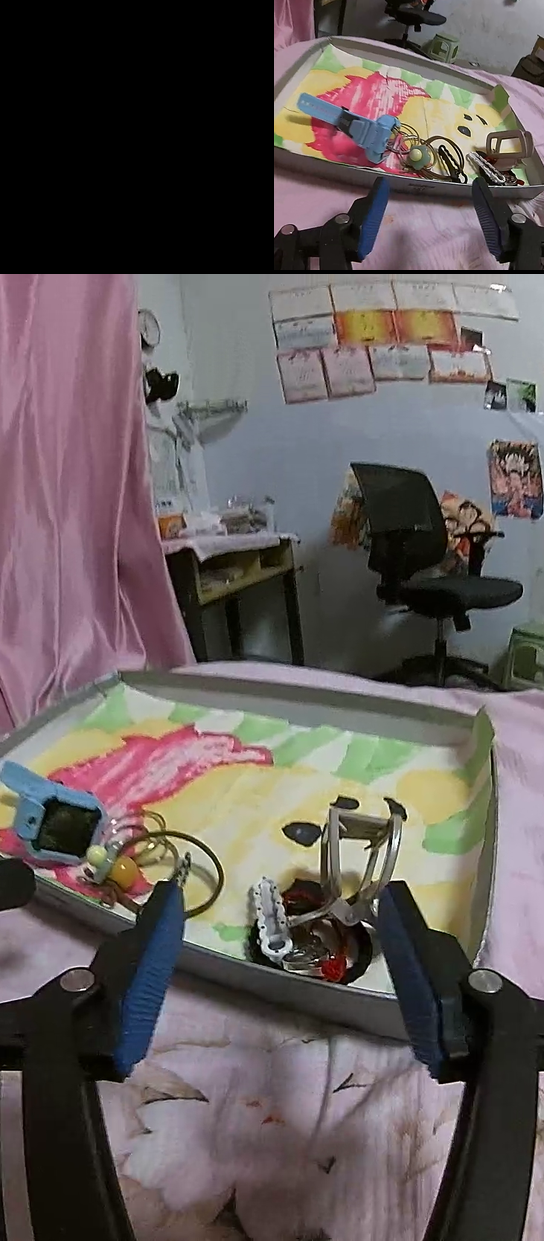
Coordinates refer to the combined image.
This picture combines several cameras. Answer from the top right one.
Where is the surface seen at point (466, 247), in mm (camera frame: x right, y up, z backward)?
(47, -98, -143)

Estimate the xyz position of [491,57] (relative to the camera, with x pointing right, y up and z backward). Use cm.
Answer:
(105.6, 101.3, -221.1)

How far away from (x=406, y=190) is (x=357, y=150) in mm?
62

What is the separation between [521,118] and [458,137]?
0.22 metres

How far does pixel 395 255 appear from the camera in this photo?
0.409ft

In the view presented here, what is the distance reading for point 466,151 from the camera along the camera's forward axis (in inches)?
9.51

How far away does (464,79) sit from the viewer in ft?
1.20

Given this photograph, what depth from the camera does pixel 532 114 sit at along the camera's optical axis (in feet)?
1.37

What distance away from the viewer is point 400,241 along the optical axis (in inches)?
5.31

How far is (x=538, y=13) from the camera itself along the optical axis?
1.76 m

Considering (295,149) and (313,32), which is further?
(313,32)

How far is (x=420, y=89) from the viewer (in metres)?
0.32

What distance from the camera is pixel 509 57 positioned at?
87.31 inches

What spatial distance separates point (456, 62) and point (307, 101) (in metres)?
2.18

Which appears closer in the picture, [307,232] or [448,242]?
[307,232]

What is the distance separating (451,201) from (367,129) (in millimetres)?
105
